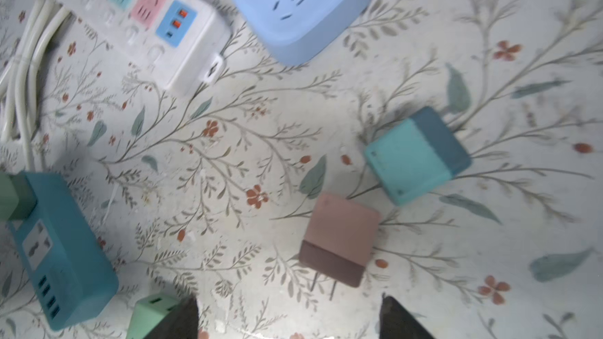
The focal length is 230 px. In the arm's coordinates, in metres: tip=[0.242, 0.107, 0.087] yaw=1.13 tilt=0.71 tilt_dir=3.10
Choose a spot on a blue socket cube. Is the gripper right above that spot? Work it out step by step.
Blue socket cube: at (419, 155)
Going straight down, the gripper lands at: (320, 270)
Offset right in the picture ≈ 0.064 m
Offset up in the picture ≈ 0.068 m
Picture right, in the arm's axes = (cos(yaw), sin(yaw)) = (cos(1.13), sin(1.13)) = (0.427, 0.904)
Picture up, in the arm's axes = (-sin(yaw), cos(yaw)) = (-0.904, 0.427)
Move = offset right · picture right + offset up · picture up = 0.064 · (0.427, 0.904) + 0.068 · (-0.904, 0.427) = (-0.034, 0.087) m
Goal = tip + move = (0.242, 0.107) + (-0.034, 0.087) = (0.208, 0.194) m
Length of the move = √((-0.034)² + 0.087²) = 0.093 m
Lined up (within 0.02 m)? 0.093 ≥ 0.02, so no
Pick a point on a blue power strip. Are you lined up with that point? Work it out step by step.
Blue power strip: at (71, 274)
Going straight down, the gripper lands at: (320, 270)
Offset right in the picture ≈ -0.213 m
Offset up in the picture ≈ -0.010 m
Picture right, in the arm's axes = (cos(yaw), sin(yaw)) = (cos(1.13), sin(1.13)) = (0.427, 0.904)
Picture up, in the arm's axes = (-sin(yaw), cos(yaw)) = (-0.904, 0.427)
Move = offset right · picture right + offset up · picture up = -0.213 · (0.427, 0.904) + (-0.010) · (-0.904, 0.427) = (-0.082, -0.197) m
Goal = tip + move = (0.242, 0.107) + (-0.082, -0.197) = (0.160, -0.090) m
Length of the move = √((-0.082)² + (-0.197)²) = 0.213 m
Lined up (within 0.02 m)? 0.213 ≥ 0.02, so no
